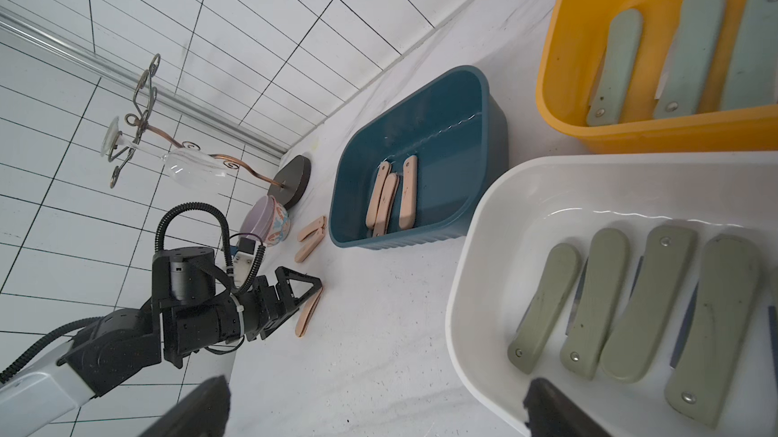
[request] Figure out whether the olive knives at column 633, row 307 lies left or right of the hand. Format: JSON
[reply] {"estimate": "right"}
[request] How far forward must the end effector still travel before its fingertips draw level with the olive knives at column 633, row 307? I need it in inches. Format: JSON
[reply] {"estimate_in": 3.6}
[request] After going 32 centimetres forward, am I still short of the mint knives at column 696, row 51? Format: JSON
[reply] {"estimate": false}
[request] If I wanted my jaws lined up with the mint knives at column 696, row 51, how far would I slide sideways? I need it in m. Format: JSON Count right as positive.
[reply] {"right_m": 0.218}
